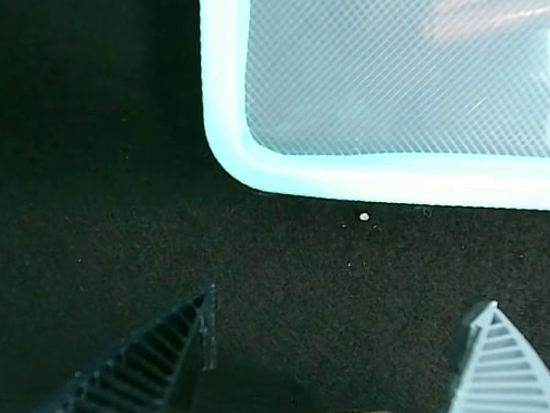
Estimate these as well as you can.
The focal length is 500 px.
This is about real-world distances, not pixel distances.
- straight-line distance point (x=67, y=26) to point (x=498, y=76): 16.5 cm
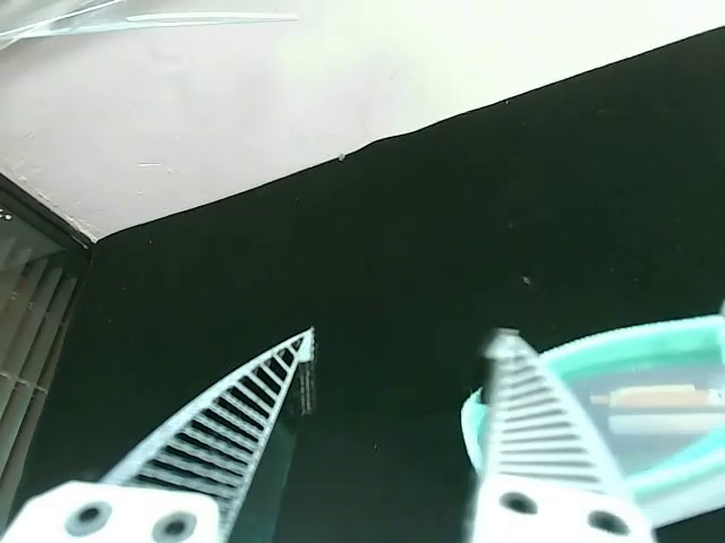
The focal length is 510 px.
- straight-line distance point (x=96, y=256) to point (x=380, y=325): 44.0 cm
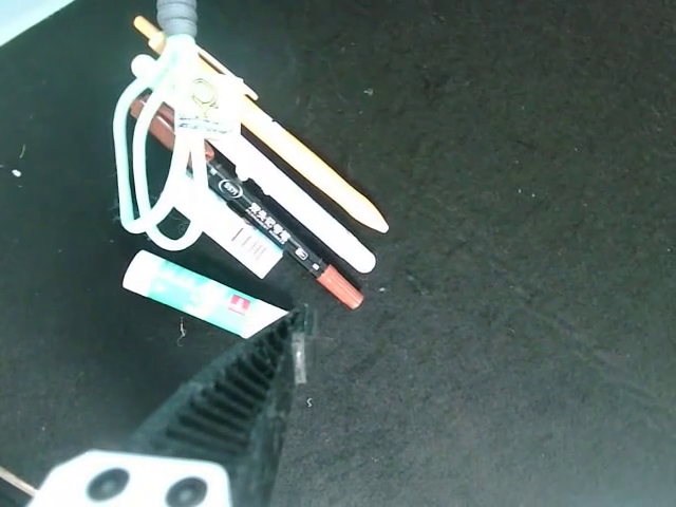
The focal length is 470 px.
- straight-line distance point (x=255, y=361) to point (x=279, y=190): 13.1 cm
